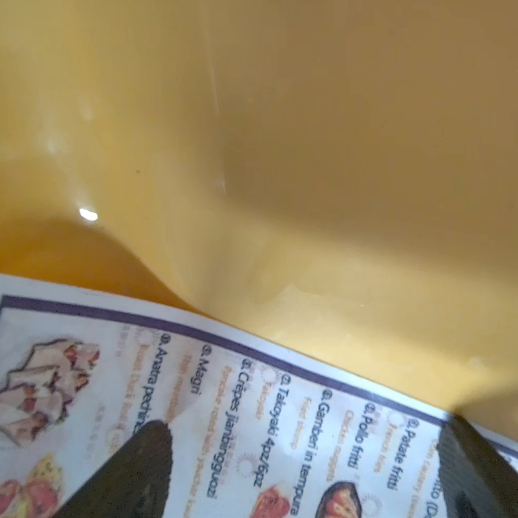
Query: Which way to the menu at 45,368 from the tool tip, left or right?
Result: left
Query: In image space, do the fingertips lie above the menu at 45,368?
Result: no
